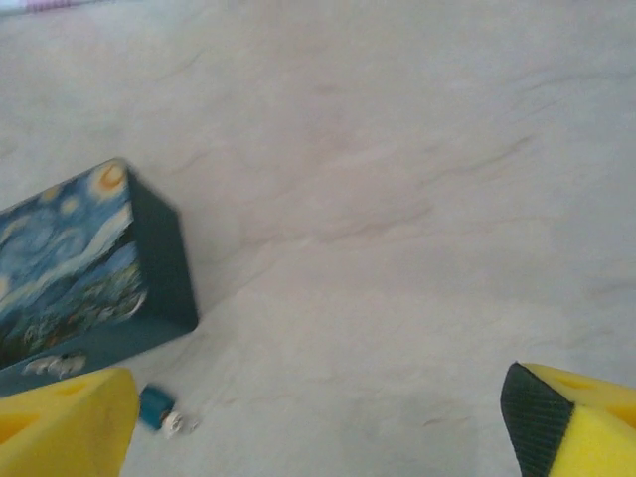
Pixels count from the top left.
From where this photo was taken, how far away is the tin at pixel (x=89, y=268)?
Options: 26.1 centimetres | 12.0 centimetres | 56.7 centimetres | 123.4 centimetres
26.1 centimetres
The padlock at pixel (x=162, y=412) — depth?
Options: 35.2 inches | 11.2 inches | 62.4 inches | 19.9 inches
11.2 inches
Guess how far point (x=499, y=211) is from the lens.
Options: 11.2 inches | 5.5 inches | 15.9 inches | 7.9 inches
11.2 inches
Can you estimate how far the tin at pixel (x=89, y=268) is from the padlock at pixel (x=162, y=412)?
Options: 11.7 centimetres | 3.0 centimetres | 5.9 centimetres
11.7 centimetres
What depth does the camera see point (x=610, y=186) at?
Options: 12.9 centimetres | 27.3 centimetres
27.3 centimetres
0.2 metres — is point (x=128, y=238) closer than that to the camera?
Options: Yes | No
No
